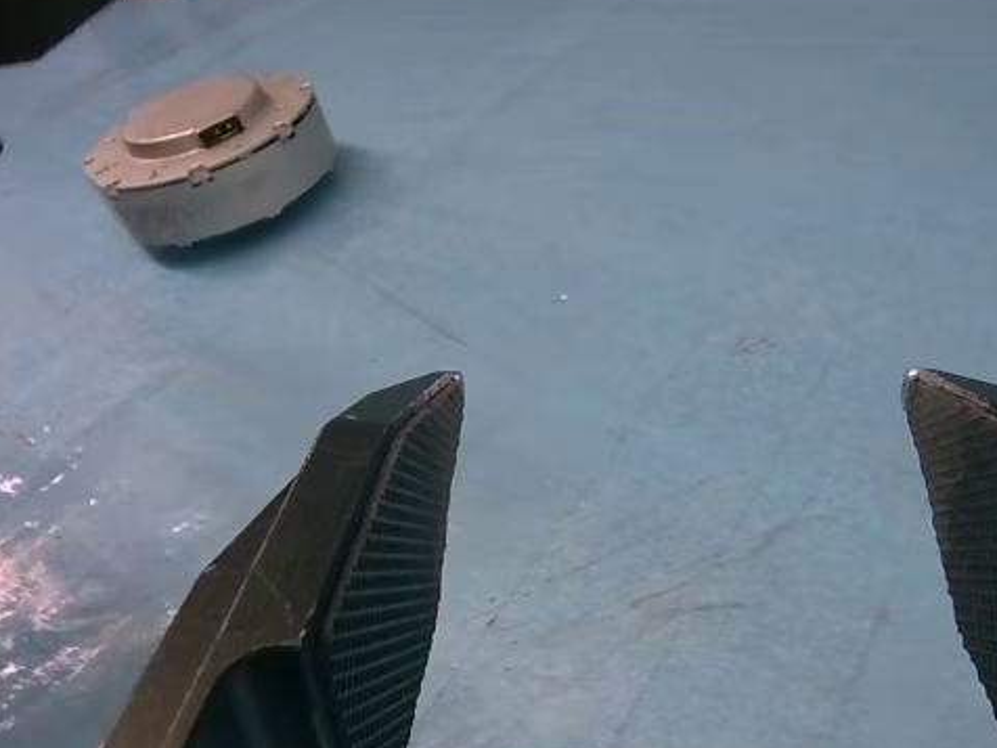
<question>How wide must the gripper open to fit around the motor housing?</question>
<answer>92 mm</answer>
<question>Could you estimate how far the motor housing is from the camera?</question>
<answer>321 mm</answer>
